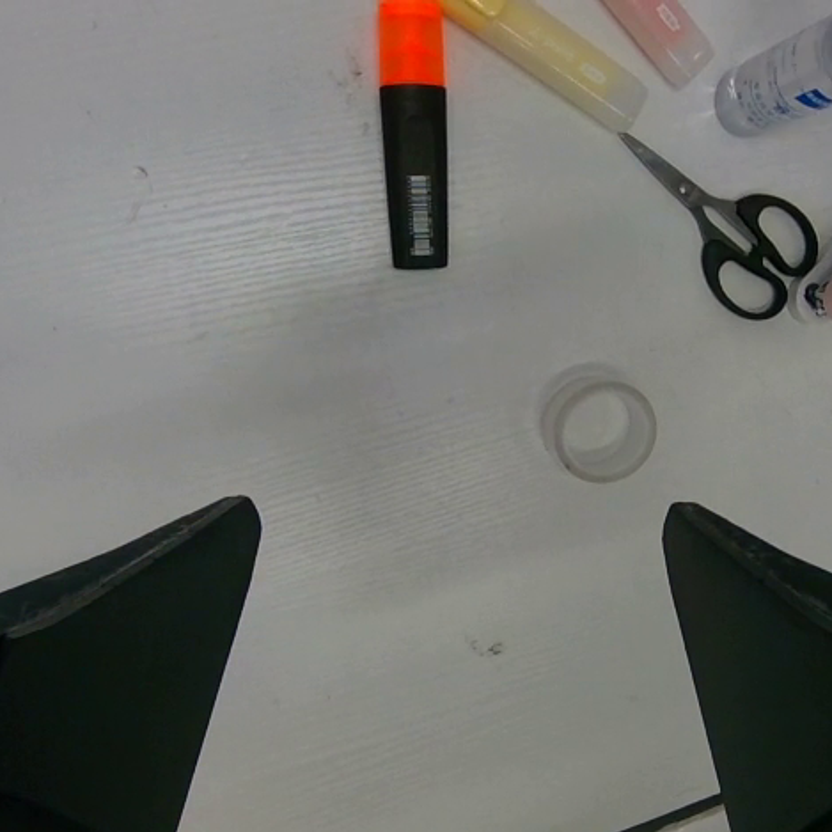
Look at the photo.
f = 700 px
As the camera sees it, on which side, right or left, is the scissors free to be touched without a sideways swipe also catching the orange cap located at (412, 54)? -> right
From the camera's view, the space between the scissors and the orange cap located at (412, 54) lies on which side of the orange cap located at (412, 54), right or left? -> right
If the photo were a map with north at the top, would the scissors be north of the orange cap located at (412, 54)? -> no
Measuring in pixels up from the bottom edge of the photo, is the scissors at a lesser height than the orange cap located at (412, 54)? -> yes
